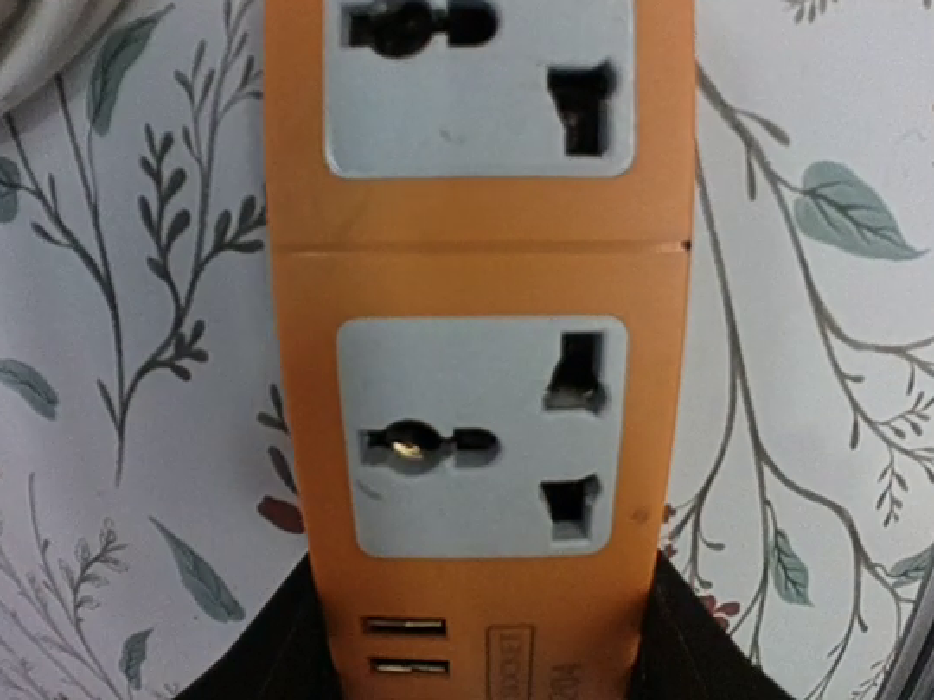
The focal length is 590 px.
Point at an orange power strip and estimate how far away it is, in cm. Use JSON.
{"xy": [447, 626], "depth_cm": 7.5}
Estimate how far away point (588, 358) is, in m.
0.068
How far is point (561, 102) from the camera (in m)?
0.062
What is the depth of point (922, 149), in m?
0.091
